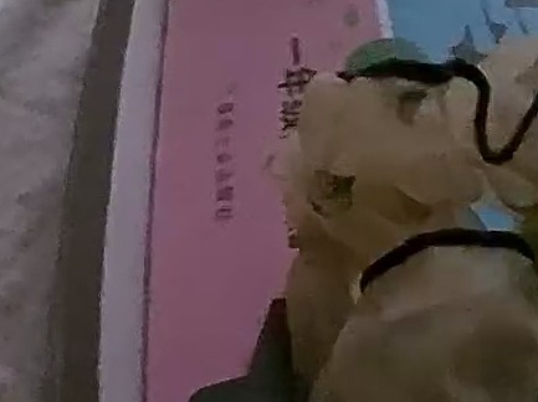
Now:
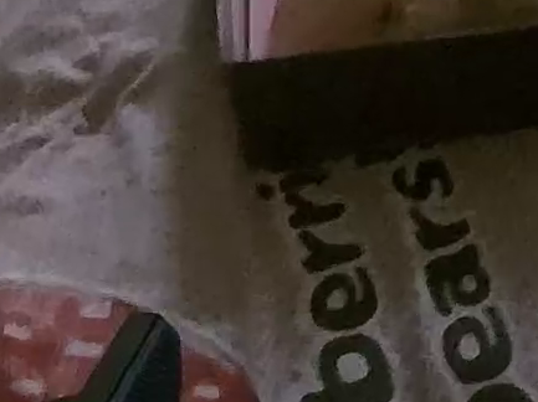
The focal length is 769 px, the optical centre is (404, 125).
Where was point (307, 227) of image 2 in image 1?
out of view
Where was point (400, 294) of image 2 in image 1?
out of view
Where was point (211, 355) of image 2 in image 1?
out of view
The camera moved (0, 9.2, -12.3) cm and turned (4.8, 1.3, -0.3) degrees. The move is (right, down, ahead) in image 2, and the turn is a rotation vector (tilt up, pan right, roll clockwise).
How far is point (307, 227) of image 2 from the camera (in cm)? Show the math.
Same point in image 1: out of view, so can't triangulate
Depth: about 20.1 cm
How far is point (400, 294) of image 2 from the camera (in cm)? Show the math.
Same point in image 1: out of view, so can't triangulate
Depth: about 18.4 cm
